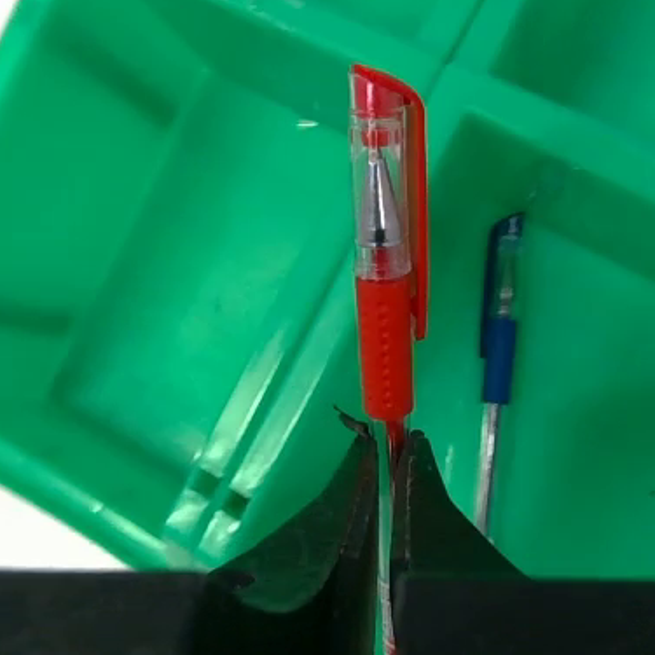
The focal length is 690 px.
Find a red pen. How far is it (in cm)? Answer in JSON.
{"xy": [386, 119], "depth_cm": 11.1}
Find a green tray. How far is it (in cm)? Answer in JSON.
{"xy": [110, 311], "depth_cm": 26.5}
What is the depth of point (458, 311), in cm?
24.3
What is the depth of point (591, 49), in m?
0.25
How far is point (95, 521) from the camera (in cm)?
21.6
